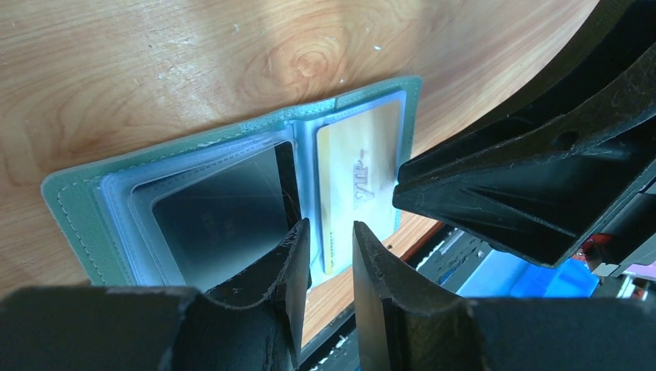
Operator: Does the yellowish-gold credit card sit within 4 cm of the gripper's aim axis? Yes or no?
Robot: yes
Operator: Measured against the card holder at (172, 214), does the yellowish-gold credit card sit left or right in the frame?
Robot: right
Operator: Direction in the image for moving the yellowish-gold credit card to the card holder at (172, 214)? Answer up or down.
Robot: down
